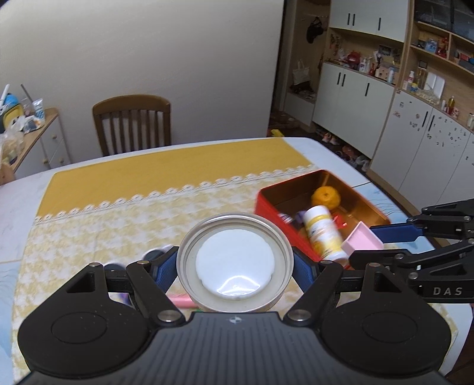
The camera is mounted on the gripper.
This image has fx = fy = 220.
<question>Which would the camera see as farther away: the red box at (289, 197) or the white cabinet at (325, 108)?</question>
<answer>It's the white cabinet.</answer>
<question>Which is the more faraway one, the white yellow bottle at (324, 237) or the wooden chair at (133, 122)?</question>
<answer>The wooden chair.</answer>
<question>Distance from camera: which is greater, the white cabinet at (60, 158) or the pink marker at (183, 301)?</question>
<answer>The white cabinet.</answer>
